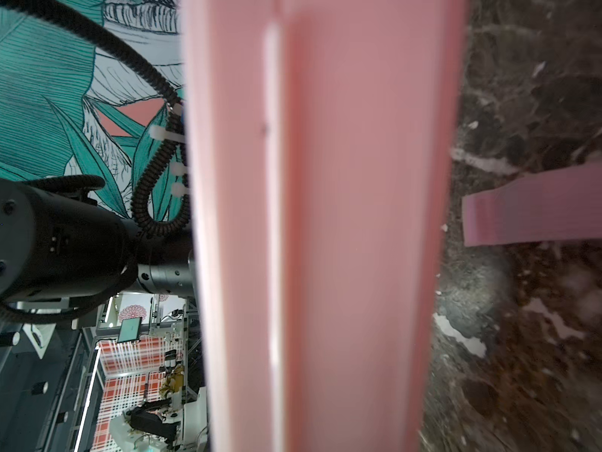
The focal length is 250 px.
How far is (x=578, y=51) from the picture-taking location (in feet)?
0.326

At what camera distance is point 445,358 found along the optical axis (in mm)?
139

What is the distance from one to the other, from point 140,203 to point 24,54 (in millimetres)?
431

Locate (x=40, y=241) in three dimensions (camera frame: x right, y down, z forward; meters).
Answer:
(-0.127, 0.007, 0.128)

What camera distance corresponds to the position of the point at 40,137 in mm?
473

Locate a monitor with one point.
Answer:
(130,329)

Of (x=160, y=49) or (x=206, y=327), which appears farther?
(x=160, y=49)

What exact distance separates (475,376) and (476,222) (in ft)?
0.242

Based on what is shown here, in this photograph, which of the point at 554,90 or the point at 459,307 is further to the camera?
the point at 459,307

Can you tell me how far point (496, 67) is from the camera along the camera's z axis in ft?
0.417

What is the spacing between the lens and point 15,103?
0.434m

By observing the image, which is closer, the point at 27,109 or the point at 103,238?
the point at 103,238

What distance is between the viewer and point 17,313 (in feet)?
0.446

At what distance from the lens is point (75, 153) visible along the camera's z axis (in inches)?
19.77

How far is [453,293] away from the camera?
138 millimetres

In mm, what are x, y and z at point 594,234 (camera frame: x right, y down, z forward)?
(110, 3, 90)

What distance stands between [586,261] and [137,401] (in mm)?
162

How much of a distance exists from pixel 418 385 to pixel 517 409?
0.298ft
